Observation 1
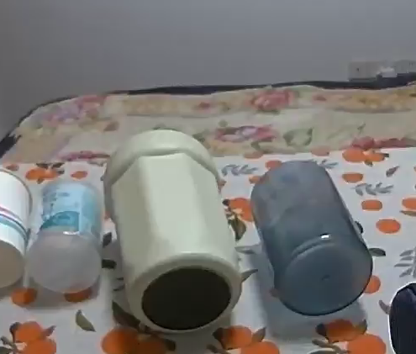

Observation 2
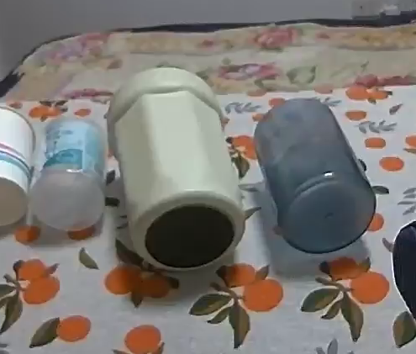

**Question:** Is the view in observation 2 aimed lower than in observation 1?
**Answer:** Yes

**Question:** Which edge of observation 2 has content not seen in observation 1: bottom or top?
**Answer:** Bottom

